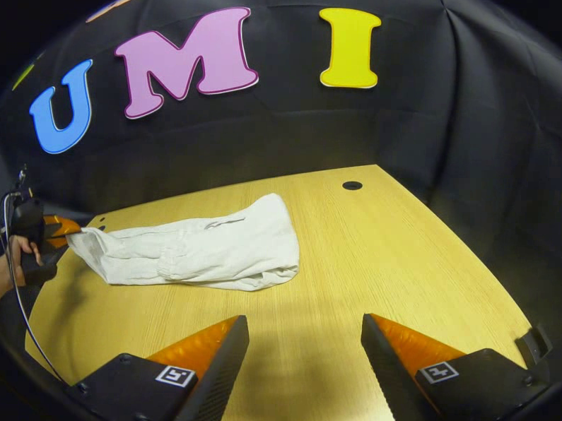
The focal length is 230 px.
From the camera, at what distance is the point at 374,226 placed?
44.0 centimetres

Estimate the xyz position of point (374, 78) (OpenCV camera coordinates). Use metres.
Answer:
(0.242, -0.418, 0.483)

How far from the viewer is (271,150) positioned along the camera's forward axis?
0.637 meters

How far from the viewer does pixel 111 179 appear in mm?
602

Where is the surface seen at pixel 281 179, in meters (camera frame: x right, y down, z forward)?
(-0.001, -0.113, 0.707)

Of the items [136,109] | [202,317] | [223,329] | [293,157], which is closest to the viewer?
[223,329]

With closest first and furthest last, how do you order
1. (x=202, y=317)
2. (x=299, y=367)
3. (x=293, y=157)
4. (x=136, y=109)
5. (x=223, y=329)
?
(x=223, y=329) → (x=299, y=367) → (x=202, y=317) → (x=136, y=109) → (x=293, y=157)

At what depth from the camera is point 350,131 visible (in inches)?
24.15

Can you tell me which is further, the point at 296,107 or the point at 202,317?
the point at 296,107

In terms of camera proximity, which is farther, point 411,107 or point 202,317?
point 411,107

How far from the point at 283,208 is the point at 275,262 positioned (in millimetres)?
146

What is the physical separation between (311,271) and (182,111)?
0.537m

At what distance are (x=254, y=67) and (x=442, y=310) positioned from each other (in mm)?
676

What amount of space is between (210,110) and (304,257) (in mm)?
471

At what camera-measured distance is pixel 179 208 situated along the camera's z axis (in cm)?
64.7

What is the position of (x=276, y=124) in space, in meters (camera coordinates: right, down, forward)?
(-0.017, -0.266, 0.577)

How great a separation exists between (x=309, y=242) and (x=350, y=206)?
6.29 inches

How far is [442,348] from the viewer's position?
2.80 inches

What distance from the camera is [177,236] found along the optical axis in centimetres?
46.6

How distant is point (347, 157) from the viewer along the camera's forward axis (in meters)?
0.680

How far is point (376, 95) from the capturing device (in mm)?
526

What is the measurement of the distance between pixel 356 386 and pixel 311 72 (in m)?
0.703

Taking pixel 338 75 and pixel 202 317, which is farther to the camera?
pixel 338 75
